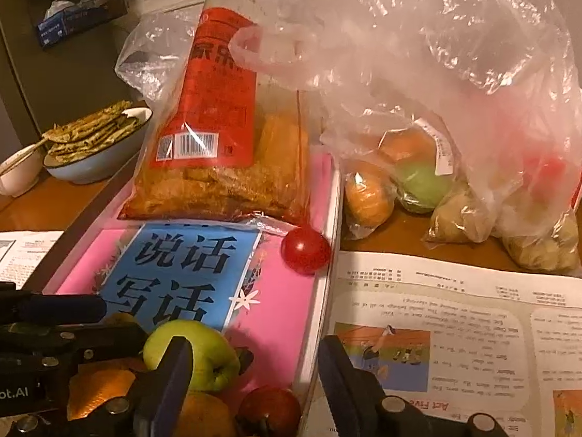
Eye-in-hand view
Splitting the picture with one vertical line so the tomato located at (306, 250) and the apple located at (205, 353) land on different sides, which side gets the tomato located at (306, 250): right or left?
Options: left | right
right

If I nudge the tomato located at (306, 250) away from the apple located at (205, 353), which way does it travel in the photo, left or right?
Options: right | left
right

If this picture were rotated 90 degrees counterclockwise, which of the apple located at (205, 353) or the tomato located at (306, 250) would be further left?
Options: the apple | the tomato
the tomato

